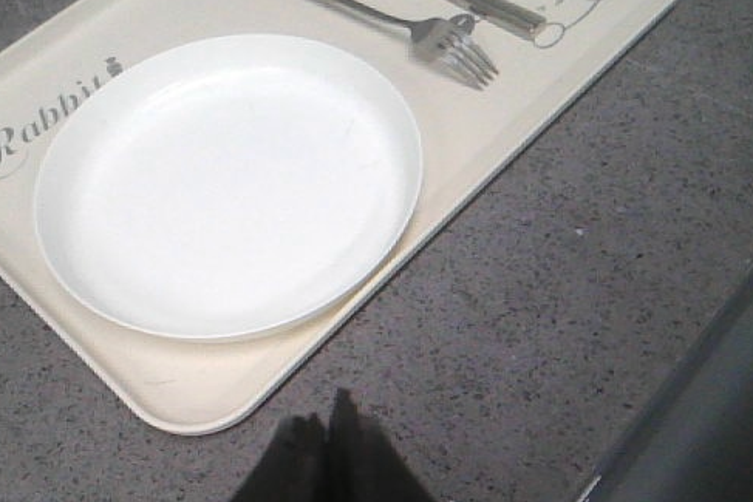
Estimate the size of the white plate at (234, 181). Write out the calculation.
Actual span ~ 18.2 cm
Opposite edges: (42, 249), (416, 125)
Span in pixels = sqrt((416 - 42)**2 + (249 - 125)**2) = 394 px
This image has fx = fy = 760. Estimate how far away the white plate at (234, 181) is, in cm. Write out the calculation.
Distance from the camera = focal length * actual span / span in pixels = 760 * 18.2 / 394 = 35.1 cm
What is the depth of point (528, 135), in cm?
36.5
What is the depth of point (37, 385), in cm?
33.1
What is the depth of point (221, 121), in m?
0.396
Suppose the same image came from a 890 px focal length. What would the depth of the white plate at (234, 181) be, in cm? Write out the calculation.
Distance from the camera = focal length * actual span / span in pixels = 890 * 18.2 / 394 = 41.1 cm
